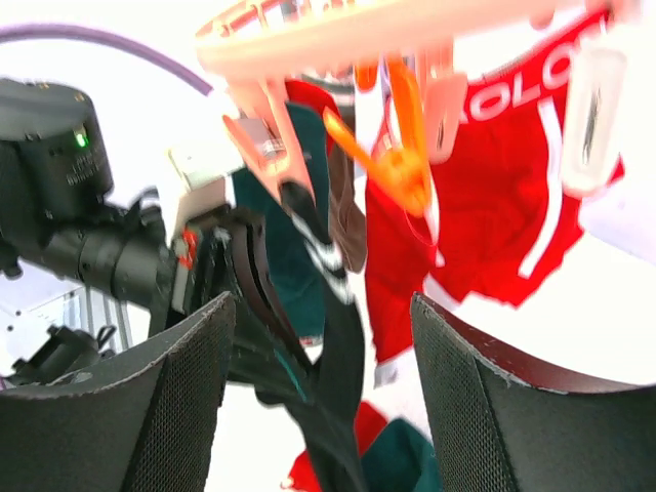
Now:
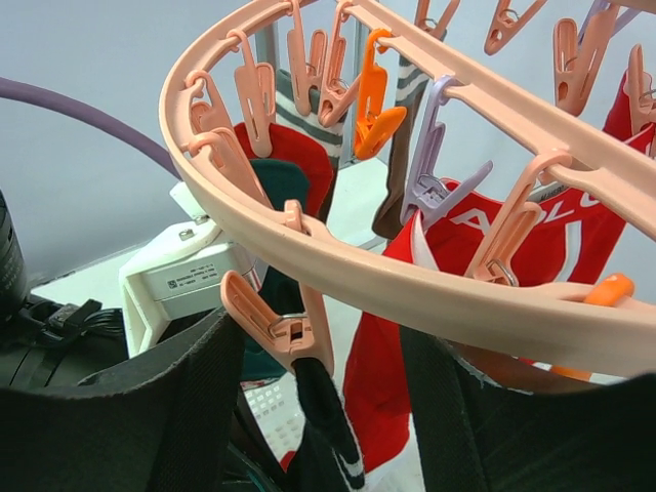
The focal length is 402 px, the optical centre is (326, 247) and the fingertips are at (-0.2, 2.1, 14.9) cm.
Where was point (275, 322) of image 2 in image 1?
[262, 154]
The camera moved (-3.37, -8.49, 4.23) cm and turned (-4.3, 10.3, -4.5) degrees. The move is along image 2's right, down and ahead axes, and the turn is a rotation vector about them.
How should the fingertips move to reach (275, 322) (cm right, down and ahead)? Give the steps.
Match in image 1: (262, 154)
Lens distortion: small
With the camera's turn undone = (262, 154) rotated by (4.3, -10.3, 4.5) degrees = (192, 108)
Shift in y = 108 − 322 = -214 px
Pixels from centre = 108 − 247 = -139 px
Depth = (focal length × move down − pixels from centre × move ahead) / shift = (402 × (-8.49) − (-139) × 4.23) / (-214) = (-3412.98 − (-587.97)) / (-214) = -2825.01 / (-214) = 13.2 cm
Right of the camera = (x − centre x) × depth / focal length = (275 − 326) × 13.2 / 402 = -1.7 cm
Down from the camera = (y − centre y) × depth / focal length = (322 − 247) × 13.2 / 402 = 2.5 cm
From the fingertips = (right, down, depth) − fingertips = (-1.7, 2.5, 13.2) − (-0.2, 2.1, 14.9) = (-1.5, 0.4, -1.7) cm
Between the fingers? maybe
